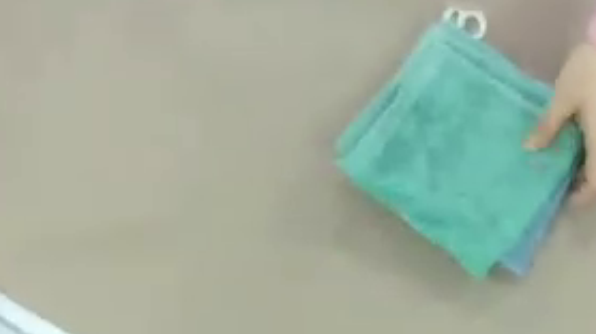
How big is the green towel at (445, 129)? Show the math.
True size ≈ 17.8 cm
Opposite edges: (389, 83), (543, 210)
Apparent size = √((543 − 389)² + (210 − 83)²) = 200 px
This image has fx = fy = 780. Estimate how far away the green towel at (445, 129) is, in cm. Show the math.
Distance = focal length × true size ÷ apparent size = 780 × 17.8 ÷ 200 = 69.4 cm
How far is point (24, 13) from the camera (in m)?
0.76
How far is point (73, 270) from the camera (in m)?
0.70
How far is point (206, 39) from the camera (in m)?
0.74
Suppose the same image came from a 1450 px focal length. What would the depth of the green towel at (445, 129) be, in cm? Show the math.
Distance = focal length × true size ÷ apparent size = 1450 × 17.8 ÷ 200 = 129.1 cm
